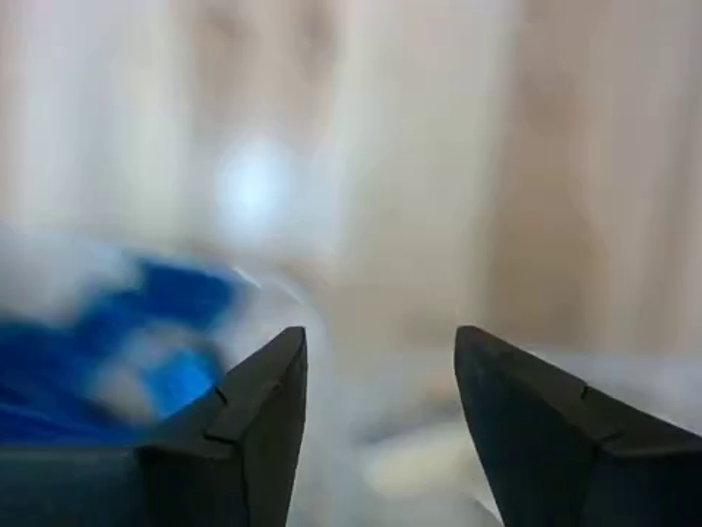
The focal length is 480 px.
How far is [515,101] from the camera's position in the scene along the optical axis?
0.245 m

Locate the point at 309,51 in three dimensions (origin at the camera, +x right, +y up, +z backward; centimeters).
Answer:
(-2.2, 10.8, -24.1)

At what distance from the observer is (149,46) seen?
240 mm

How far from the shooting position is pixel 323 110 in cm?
24.5

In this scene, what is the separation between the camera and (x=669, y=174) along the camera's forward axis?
9.80 inches

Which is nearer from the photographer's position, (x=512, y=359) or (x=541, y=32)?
(x=512, y=359)

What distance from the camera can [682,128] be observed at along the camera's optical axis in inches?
9.70

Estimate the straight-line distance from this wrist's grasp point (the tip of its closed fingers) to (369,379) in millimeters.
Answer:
157

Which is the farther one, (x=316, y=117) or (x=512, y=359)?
(x=316, y=117)

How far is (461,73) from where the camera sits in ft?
0.798

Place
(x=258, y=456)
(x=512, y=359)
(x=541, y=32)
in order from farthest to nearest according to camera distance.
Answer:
(x=541, y=32), (x=512, y=359), (x=258, y=456)

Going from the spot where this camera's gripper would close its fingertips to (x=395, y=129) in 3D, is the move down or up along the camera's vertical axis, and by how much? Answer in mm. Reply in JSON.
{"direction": "up", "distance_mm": 89}

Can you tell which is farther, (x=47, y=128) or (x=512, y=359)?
(x=47, y=128)

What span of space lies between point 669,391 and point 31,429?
33.6 centimetres

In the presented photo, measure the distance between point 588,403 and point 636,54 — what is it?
9.46 inches

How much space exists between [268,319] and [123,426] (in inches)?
3.70

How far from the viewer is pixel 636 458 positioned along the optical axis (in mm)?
52

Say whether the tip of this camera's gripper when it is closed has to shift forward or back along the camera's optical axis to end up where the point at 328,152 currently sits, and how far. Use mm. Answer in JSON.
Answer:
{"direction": "forward", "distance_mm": 138}

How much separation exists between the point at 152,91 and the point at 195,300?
11.2 centimetres

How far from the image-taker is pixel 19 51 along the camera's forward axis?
0.240 metres

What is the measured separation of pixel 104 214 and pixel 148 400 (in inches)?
4.02

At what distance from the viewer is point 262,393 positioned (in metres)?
0.072

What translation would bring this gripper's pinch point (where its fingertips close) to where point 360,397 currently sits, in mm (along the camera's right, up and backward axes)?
(-2, -54, -152)

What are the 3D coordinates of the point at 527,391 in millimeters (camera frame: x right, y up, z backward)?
(27, -20, -74)

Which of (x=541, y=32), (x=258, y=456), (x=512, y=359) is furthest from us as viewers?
(x=541, y=32)

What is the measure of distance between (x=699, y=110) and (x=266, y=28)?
0.737 ft

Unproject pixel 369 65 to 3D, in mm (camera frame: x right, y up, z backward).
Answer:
(9, 101, -242)
